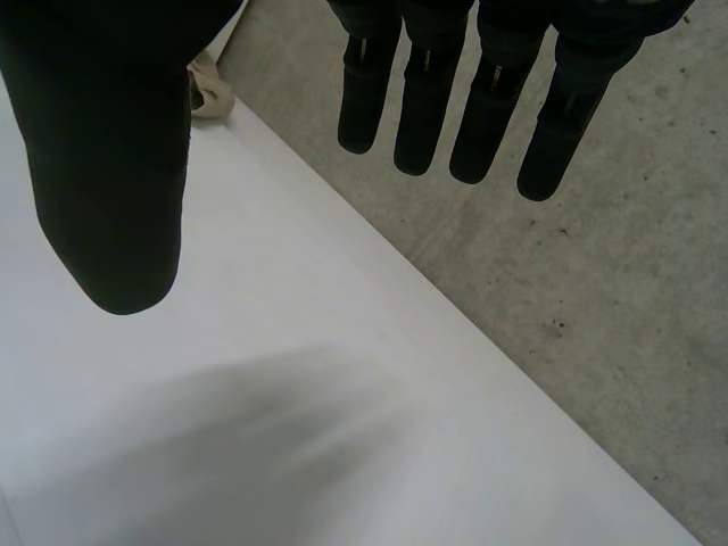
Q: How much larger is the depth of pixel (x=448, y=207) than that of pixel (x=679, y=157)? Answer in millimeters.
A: 140 mm
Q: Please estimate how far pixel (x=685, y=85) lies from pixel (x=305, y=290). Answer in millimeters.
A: 483 mm
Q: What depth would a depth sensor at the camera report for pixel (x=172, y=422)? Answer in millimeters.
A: 208 mm
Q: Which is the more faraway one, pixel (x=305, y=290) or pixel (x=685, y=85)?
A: pixel (x=685, y=85)
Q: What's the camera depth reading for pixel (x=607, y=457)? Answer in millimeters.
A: 513 mm
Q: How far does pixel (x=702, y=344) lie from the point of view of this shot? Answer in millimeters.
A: 488 mm
